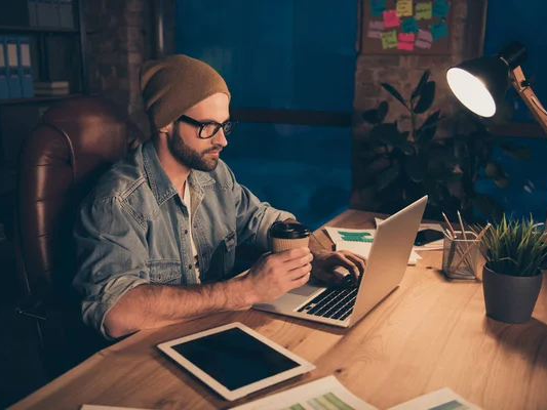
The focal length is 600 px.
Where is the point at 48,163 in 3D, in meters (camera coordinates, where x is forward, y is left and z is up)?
(1.50, 0.57, 0.10)

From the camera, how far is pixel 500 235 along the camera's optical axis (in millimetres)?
1363

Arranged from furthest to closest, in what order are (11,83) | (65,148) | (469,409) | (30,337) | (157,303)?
(11,83) > (30,337) > (65,148) > (157,303) > (469,409)

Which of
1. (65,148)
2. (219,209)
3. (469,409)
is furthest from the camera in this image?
(219,209)

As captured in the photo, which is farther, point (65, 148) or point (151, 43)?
point (151, 43)

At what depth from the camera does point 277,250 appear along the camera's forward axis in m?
1.40

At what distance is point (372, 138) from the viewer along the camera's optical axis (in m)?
3.16

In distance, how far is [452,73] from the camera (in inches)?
66.8

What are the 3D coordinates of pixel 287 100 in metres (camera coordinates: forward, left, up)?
(3.75, -0.09, 0.66)

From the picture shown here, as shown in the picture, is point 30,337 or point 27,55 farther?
point 27,55

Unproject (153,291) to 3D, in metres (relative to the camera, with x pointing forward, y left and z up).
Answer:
(1.31, 0.26, -0.19)

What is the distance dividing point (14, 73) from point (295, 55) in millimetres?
1694

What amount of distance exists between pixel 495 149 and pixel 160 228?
2.32 metres

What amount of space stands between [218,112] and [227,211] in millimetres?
352

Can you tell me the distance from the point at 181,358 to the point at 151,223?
49 cm

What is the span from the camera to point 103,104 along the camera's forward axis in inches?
65.8

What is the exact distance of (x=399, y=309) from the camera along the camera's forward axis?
1.41m

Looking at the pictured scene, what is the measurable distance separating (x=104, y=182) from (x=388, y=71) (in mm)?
2196

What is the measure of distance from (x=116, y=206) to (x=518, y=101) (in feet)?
8.17

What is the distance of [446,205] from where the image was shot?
3043 millimetres

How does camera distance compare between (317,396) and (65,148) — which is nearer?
(317,396)

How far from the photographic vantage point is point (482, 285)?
142cm

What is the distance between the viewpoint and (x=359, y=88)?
11.1ft
